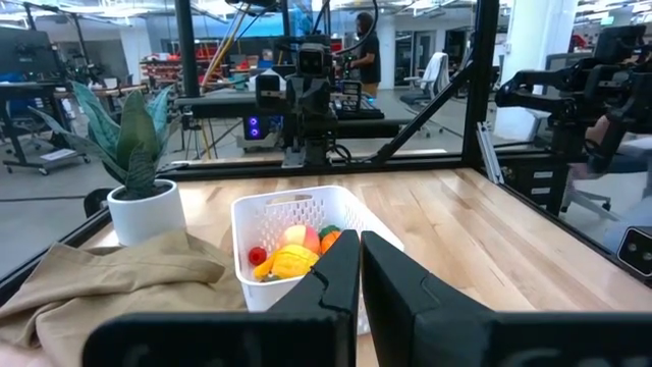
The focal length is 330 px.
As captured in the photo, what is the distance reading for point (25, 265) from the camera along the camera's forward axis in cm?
41.2

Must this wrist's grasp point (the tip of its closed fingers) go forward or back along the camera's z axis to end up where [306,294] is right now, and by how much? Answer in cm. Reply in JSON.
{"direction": "back", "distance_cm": 4.5}

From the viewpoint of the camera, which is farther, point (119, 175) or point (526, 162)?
point (526, 162)

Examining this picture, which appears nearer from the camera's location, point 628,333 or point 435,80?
point 628,333

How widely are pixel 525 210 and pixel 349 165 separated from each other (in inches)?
14.40

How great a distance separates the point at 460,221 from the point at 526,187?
37.7 centimetres

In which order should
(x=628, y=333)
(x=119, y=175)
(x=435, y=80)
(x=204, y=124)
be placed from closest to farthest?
(x=628, y=333)
(x=119, y=175)
(x=204, y=124)
(x=435, y=80)

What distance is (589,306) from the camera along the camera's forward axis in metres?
0.335

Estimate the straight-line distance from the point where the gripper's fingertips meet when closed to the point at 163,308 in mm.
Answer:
296

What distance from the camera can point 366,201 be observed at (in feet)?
2.008

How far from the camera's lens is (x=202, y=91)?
116.6 cm

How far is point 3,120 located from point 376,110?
12.284ft

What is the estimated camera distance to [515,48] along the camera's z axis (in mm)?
3090

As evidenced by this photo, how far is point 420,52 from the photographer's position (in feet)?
14.108

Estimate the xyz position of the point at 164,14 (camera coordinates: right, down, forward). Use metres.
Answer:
(-2.049, -2.145, 4.071)

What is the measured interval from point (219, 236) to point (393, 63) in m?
4.309

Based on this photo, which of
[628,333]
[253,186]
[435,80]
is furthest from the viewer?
[435,80]

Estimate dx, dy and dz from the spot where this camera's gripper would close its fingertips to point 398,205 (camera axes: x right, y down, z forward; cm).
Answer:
(11.5, 1.4, 48.1)

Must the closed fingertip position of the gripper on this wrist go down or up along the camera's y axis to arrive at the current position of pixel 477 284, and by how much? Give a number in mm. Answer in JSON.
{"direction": "down", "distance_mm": 91}

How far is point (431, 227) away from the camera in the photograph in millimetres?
510

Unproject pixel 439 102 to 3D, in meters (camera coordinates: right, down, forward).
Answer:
(0.251, -0.192, 0.747)

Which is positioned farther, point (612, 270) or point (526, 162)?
point (526, 162)

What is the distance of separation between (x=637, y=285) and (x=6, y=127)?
436.2 cm

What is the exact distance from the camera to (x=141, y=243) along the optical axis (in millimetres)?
463

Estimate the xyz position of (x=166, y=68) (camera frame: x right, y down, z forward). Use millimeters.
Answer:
(-1977, -1438, 3987)

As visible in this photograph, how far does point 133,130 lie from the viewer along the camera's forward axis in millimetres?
438

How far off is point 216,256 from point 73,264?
159 mm
